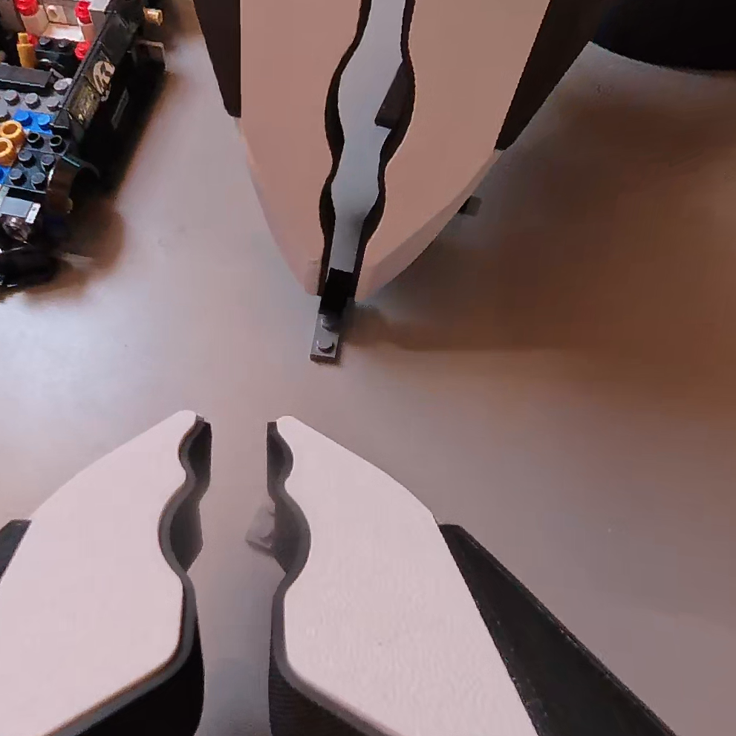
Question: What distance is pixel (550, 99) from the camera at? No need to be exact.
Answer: It's roughly 0.26 meters from the lens.

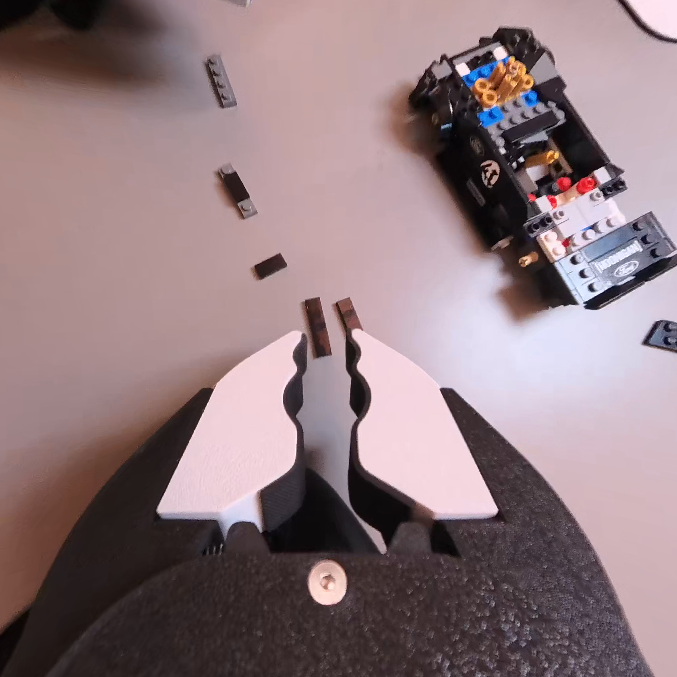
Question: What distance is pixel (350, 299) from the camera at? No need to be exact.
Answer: It's roughly 0.18 meters from the lens.

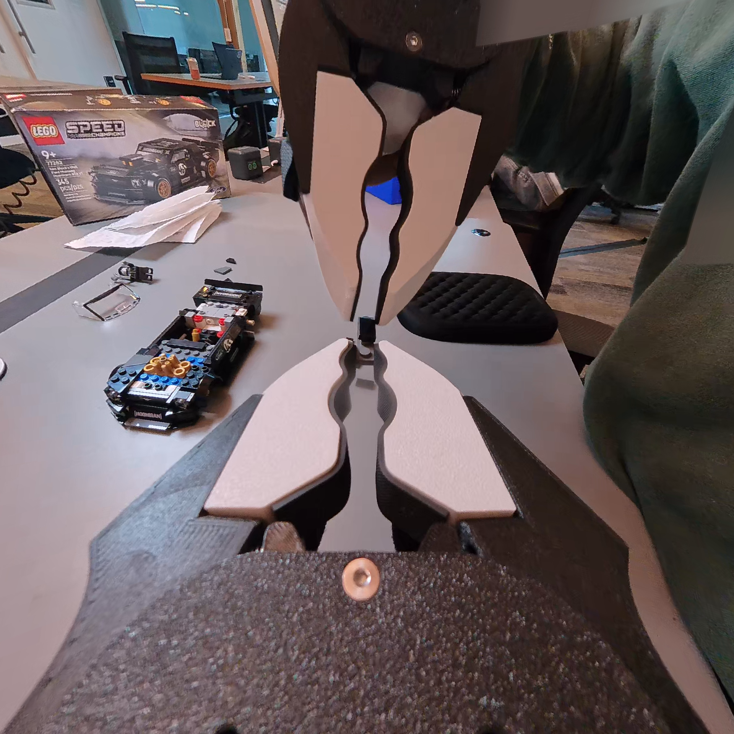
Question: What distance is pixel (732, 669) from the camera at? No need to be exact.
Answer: It's roughly 0.14 meters from the lens.

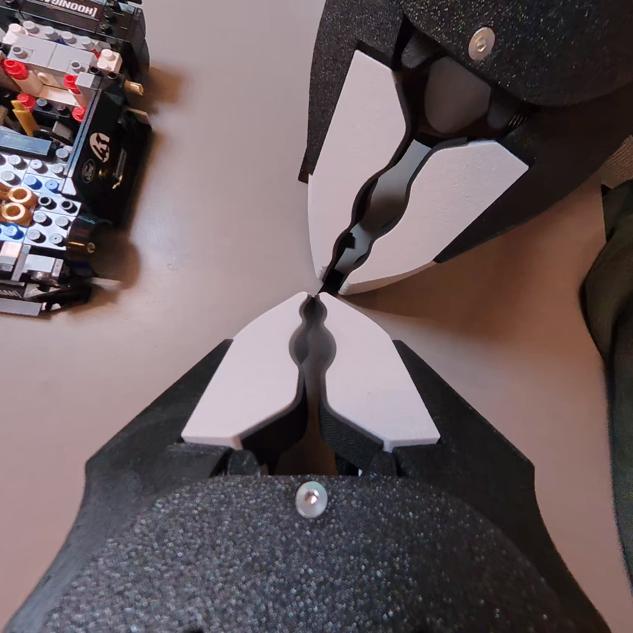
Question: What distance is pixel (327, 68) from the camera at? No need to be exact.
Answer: It's roughly 0.09 meters from the lens.

